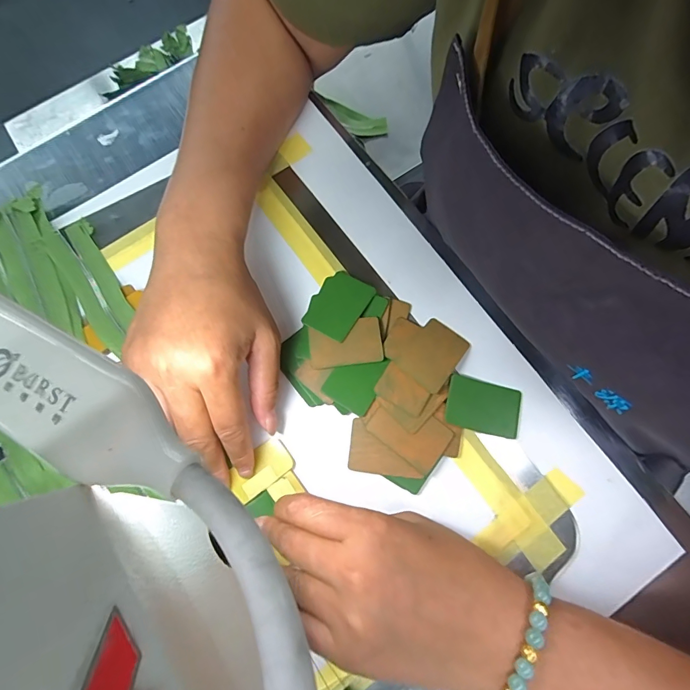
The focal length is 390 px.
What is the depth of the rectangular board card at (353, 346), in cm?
28.3
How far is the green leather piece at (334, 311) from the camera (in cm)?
29.3
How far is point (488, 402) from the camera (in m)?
0.27
